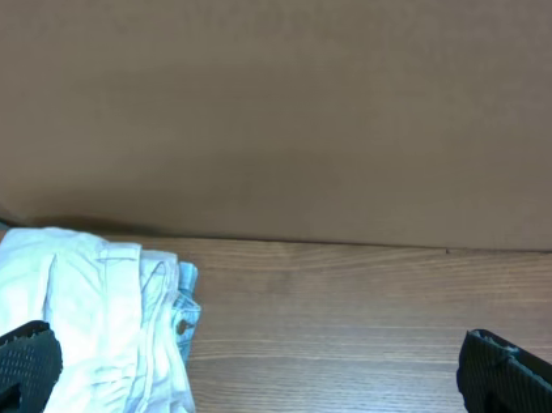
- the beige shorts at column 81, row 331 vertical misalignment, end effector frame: down 27.1cm
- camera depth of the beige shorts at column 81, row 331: 47.0cm
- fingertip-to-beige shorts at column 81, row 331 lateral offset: left 19.8cm
